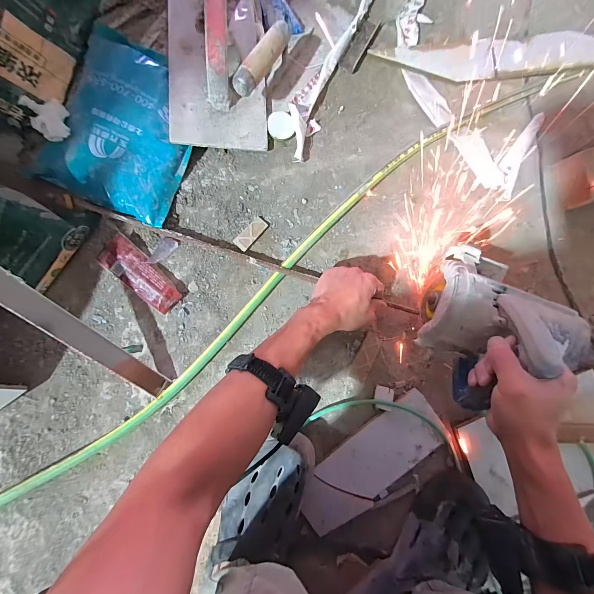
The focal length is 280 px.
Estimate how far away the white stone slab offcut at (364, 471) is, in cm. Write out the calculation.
Edge pixels: (307, 521), (435, 413)
Physical size ≈ 27.0 cm
Size in the image = √((435 - 307)² + (521 - 413)²) = 167 px
Distance from the camera = focal length × physical size / size in the image = 280 × 27.0 / 167 = 45.3 cm
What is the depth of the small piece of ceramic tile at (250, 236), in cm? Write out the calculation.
Edge pixels: (264, 220), (237, 247)
Physical size ≈ 6.2 cm
Size in the image = √((264 - 237)² + (247 - 220)²) = 38 px
Distance from the camera = focal length × physical size / size in the image = 280 × 6.2 / 38 = 45.7 cm
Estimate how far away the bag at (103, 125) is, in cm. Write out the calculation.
Edge pixels: (161, 53), (94, 203)
Physical size ≈ 24.3 cm
Size in the image = √((161 - 94)² + (203 - 53)²) = 164 px
Distance from the camera = focal length × physical size / size in the image = 280 × 24.3 / 164 = 41.5 cm
